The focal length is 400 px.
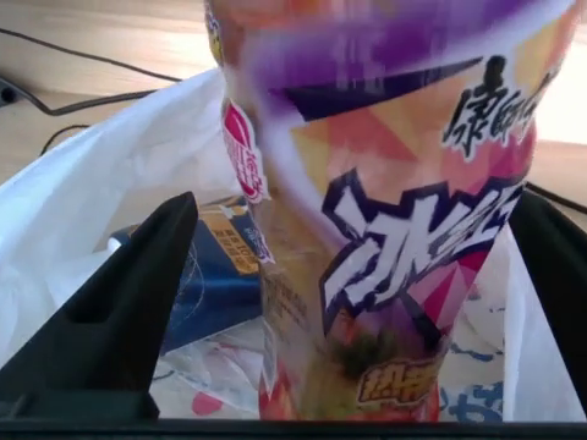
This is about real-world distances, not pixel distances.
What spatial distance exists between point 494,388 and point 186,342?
136mm

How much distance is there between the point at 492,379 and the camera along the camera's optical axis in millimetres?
173

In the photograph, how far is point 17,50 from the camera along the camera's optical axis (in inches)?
18.94

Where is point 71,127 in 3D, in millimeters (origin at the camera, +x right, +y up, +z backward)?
(-225, 94, -430)

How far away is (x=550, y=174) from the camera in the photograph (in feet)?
1.067

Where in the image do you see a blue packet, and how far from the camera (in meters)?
(210,281), 0.179 meters

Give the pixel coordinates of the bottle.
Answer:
[399,245]

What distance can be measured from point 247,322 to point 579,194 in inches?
10.79

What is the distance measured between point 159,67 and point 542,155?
39.7 cm

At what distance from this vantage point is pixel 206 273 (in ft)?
0.592

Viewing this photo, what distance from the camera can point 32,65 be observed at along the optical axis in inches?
19.12

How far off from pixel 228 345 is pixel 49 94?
43.9cm

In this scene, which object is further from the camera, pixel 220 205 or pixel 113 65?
pixel 113 65

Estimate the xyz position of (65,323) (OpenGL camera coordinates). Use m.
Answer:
(-0.041, -0.019, -0.077)

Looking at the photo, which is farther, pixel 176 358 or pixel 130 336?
pixel 176 358

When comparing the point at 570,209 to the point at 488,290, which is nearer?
the point at 488,290

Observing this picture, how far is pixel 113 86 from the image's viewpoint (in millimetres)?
467

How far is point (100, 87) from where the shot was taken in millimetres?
472

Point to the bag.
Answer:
(33, 245)

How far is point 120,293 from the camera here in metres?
0.086
